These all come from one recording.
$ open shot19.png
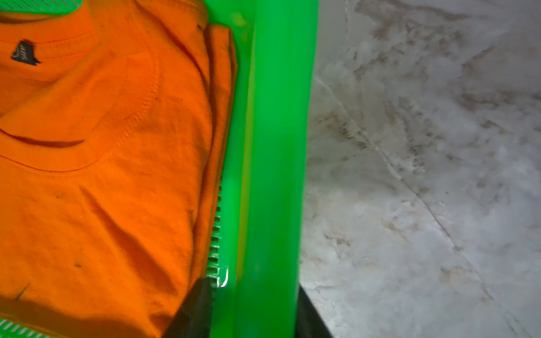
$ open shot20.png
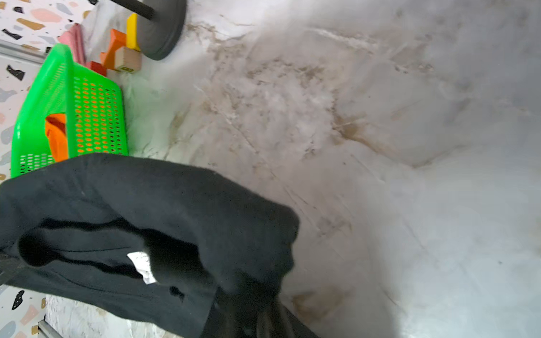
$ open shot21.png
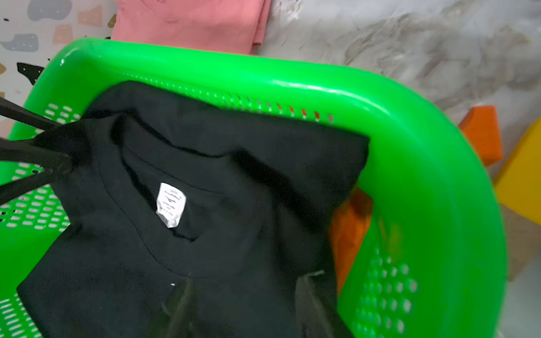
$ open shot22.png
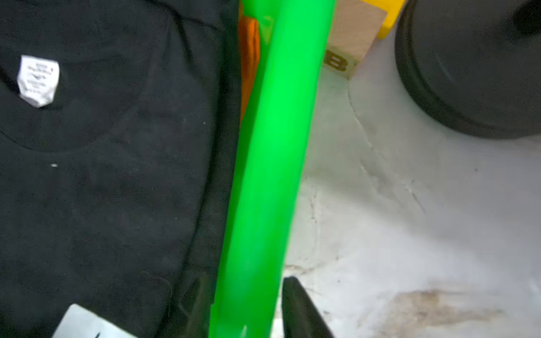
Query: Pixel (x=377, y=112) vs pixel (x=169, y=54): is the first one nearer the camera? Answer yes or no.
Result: No
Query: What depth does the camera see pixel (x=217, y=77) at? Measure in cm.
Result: Approximately 13.3cm
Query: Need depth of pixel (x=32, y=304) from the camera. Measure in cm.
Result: Approximately 14.2cm
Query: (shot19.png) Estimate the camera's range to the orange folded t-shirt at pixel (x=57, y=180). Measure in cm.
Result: Approximately 14.3cm
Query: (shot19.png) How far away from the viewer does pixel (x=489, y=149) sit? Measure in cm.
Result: Approximately 14.9cm
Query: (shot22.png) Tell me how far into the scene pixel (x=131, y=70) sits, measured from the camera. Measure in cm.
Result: Approximately 14.2cm
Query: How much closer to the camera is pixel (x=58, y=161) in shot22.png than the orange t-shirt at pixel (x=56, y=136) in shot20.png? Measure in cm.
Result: 32.5cm
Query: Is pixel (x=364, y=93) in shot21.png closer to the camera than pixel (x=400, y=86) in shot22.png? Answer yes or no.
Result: Yes
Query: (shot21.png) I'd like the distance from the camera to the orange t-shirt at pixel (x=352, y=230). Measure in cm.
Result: Approximately 17.4cm
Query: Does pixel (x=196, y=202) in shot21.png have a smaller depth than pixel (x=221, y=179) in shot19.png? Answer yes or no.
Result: No
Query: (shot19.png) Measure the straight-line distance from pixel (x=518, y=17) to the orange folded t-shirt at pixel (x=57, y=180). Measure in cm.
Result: Approximately 28.6cm
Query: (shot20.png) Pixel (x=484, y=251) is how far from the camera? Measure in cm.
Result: Approximately 16.1cm
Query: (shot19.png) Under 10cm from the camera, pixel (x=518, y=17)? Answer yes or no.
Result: No
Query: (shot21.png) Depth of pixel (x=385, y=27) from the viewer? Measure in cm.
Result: Approximately 21.0cm
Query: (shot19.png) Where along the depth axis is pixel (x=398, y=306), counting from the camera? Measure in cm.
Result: Approximately 16.1cm
